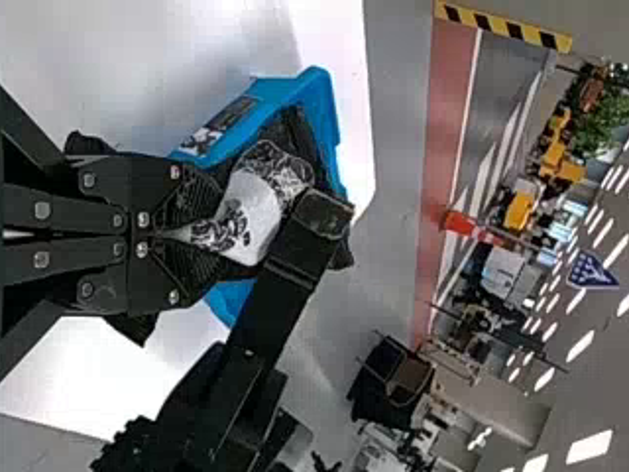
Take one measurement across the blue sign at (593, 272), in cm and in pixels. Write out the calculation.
Physical span ~ 36.2 cm
Endpoints: (593, 254), (593, 288)
Span in pixels = 288 - 254 = 34 px
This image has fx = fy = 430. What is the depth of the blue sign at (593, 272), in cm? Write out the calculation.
Distance = focal length * physical span / span in pixels = 430 * 36.2 / 34 = 457.8 cm
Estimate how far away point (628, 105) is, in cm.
946.9
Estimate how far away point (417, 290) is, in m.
5.60
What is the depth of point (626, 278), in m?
6.30
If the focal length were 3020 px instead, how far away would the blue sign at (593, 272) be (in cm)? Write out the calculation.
Distance = focal length * physical span / span in pixels = 3020 * 36.2 / 34 = 3215.4 cm
